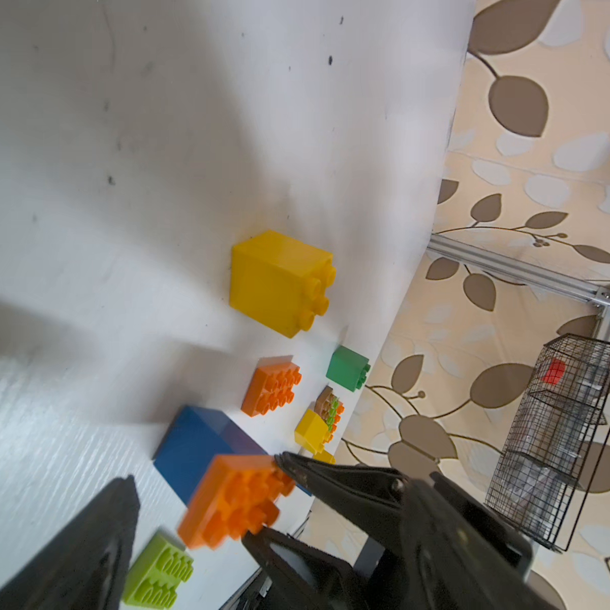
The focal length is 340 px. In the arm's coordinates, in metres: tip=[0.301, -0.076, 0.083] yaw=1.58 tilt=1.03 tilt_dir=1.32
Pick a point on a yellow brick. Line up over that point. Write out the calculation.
Yellow brick: at (282, 274)
Going straight down, the gripper lands at: (106, 383)
Gap right in the picture ≈ 0.070 m
Gap up in the picture ≈ 0.015 m
Picture right, in the arm's axes = (cos(yaw), sin(yaw)) = (cos(1.58), sin(1.58)) = (-0.009, 1.000)
Picture up, in the arm's axes = (-sin(yaw), cos(yaw)) = (-1.000, -0.009)
Move = gap right · picture right + gap up · picture up = 0.070 · (-0.009, 1.000) + 0.015 · (-1.000, -0.009) = (-0.016, 0.070) m
Goal = tip + move = (0.301, -0.076) + (-0.016, 0.070) = (0.285, -0.006) m
Length of the move = √((-0.016)² + 0.070²) = 0.072 m
Lined up already (within 0.02 m)? 0.072 ≥ 0.02, so no
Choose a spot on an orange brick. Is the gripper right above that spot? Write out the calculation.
Orange brick: at (232, 507)
Going straight down, the gripper lands at: (106, 383)
Gap right in the picture ≈ 0.008 m
Gap up in the picture ≈ -0.059 m
Picture right, in the arm's axes = (cos(yaw), sin(yaw)) = (cos(1.58), sin(1.58)) = (-0.009, 1.000)
Picture up, in the arm's axes = (-sin(yaw), cos(yaw)) = (-1.000, -0.009)
Move = gap right · picture right + gap up · picture up = 0.008 · (-0.009, 1.000) + (-0.059) · (-1.000, -0.009) = (0.059, 0.009) m
Goal = tip + move = (0.301, -0.076) + (0.059, 0.009) = (0.360, -0.067) m
Length of the move = √(0.059² + 0.009²) = 0.060 m
Lined up (within 0.02 m)? 0.060 ≥ 0.02, so no
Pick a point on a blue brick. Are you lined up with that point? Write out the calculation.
Blue brick: at (205, 435)
Going straight down, the gripper lands at: (106, 383)
Gap right in the picture ≈ 0.024 m
Gap up in the picture ≈ -0.052 m
Picture right, in the arm's axes = (cos(yaw), sin(yaw)) = (cos(1.58), sin(1.58)) = (-0.009, 1.000)
Picture up, in the arm's axes = (-sin(yaw), cos(yaw)) = (-1.000, -0.009)
Move = gap right · picture right + gap up · picture up = 0.024 · (-0.009, 1.000) + (-0.052) · (-1.000, -0.009) = (0.052, 0.024) m
Goal = tip + move = (0.301, -0.076) + (0.052, 0.024) = (0.353, -0.052) m
Length of the move = √(0.052² + 0.024²) = 0.057 m
Lined up (within 0.02 m)? 0.057 ≥ 0.02, so no
